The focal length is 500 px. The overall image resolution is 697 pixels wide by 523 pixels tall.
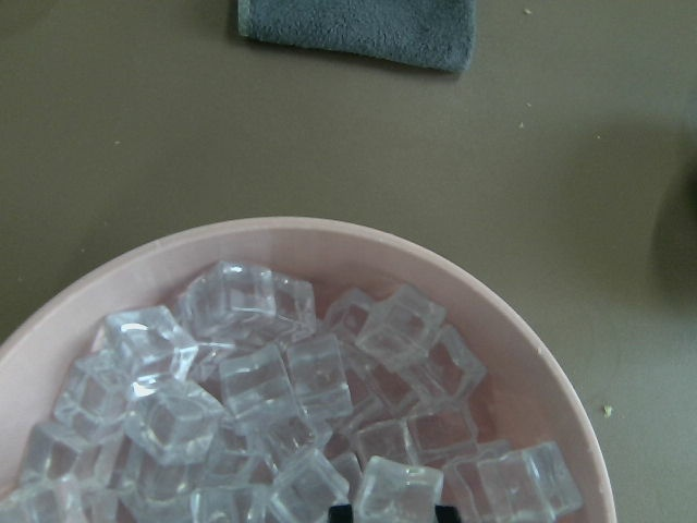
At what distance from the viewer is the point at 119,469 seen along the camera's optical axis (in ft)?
0.60

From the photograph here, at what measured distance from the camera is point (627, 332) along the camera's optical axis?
0.27 m

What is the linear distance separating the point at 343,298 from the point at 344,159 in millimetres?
90

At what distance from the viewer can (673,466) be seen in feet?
0.88

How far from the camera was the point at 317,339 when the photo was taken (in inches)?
7.67

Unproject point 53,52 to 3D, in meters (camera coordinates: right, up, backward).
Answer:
(-0.145, 0.101, -0.245)

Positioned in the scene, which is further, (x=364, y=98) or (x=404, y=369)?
(x=364, y=98)

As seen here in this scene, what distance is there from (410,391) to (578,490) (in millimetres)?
65

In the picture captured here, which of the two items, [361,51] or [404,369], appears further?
[361,51]

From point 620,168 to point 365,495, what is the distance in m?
0.23

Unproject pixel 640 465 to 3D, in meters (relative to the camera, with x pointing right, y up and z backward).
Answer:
(0.154, -0.109, -0.265)

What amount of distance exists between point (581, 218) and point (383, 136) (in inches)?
4.65

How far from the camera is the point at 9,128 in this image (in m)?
0.24

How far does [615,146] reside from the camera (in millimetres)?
287

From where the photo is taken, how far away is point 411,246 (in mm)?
157

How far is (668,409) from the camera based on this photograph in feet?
0.89

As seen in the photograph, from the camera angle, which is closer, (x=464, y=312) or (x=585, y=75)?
(x=464, y=312)

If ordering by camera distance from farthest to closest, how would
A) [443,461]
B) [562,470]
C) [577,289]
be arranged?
[577,289] → [443,461] → [562,470]

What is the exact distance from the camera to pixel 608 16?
0.30m

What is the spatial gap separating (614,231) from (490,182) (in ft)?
0.25

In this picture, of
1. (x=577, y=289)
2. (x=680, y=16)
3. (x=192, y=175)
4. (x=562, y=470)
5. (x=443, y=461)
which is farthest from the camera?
(x=680, y=16)

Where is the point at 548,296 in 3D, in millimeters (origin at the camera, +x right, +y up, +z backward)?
(106, -20, -270)

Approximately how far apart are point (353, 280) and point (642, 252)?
0.18 m
